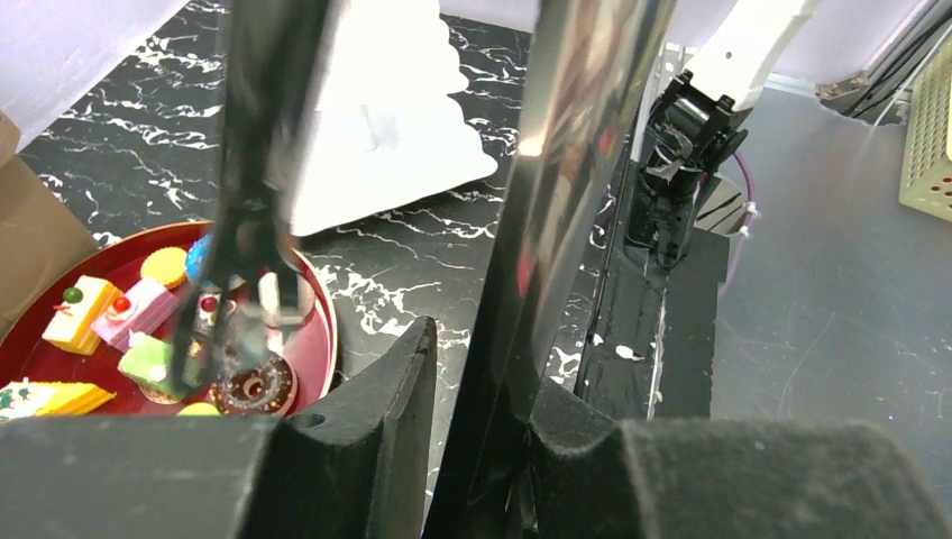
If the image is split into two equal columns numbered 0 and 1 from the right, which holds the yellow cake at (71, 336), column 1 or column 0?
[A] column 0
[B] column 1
[B] column 1
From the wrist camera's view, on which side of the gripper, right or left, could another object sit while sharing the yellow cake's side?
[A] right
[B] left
[B] left
